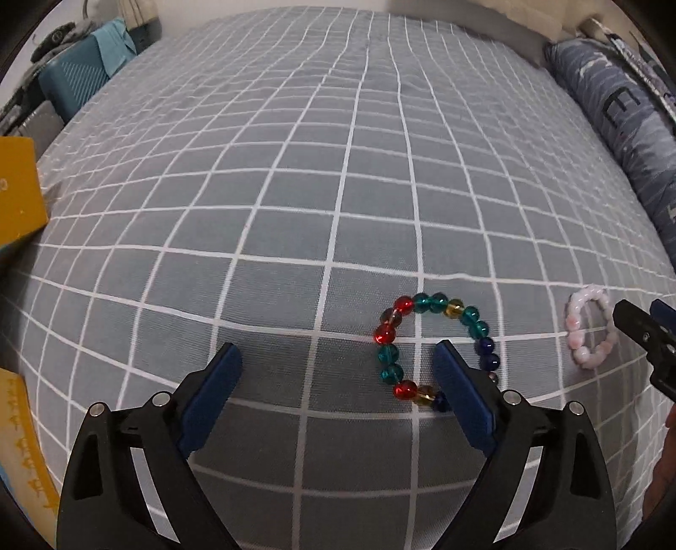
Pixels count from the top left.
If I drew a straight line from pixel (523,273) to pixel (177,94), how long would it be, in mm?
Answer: The distance separating pixel (523,273) and pixel (177,94) is roughly 483 millimetres.
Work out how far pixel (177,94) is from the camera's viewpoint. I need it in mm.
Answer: The z-distance from the camera to pixel (177,94) is 271 millimetres.
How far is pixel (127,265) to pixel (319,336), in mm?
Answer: Pixel (127,265) and pixel (319,336) are 132 millimetres apart.
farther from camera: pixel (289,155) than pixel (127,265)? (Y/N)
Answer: Y
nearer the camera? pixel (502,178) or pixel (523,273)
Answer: Between pixel (502,178) and pixel (523,273), the lens is nearest to pixel (523,273).
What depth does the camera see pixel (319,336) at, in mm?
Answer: Pixel (319,336) lies at roughly 118 millimetres from the camera.
